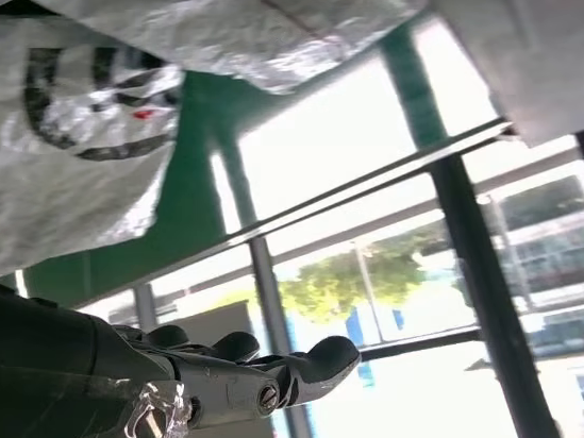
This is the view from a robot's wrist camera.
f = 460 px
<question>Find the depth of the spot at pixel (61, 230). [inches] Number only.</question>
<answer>17.0</answer>
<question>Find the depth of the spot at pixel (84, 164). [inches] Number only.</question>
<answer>15.3</answer>
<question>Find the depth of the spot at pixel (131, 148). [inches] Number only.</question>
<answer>15.8</answer>
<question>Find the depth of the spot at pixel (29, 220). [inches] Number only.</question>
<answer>16.1</answer>
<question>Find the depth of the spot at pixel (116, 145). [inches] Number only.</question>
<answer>15.3</answer>
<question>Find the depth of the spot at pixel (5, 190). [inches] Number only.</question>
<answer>14.8</answer>
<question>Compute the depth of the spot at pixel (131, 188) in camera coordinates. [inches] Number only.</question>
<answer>17.4</answer>
